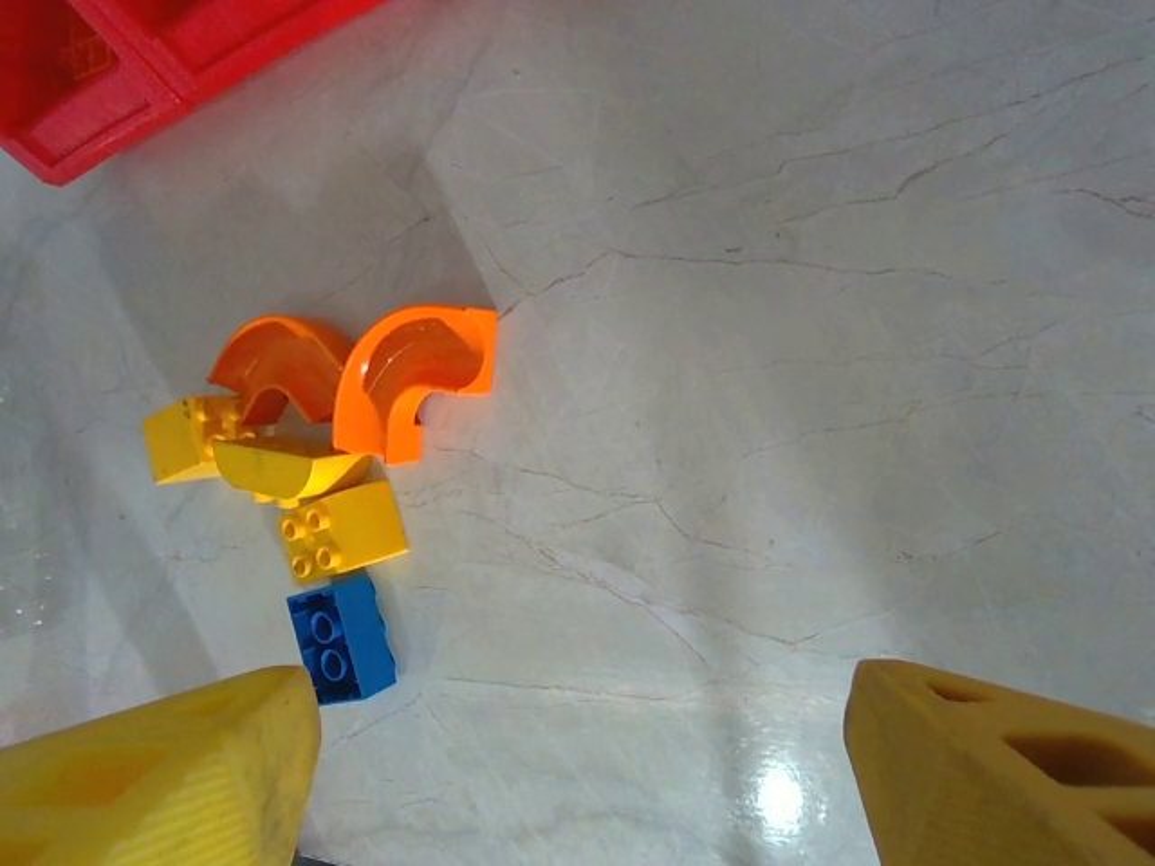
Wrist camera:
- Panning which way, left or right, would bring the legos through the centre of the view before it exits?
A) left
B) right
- A
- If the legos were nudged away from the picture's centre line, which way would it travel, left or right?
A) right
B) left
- B
